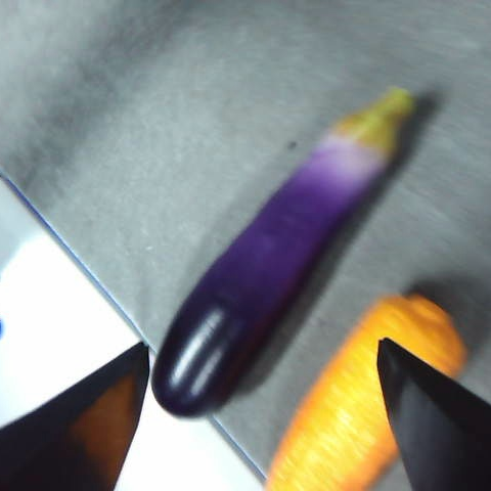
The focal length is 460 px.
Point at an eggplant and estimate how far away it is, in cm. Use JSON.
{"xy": [224, 322], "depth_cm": 22.7}
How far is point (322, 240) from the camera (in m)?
0.232
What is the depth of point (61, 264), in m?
0.336
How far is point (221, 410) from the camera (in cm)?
27.2
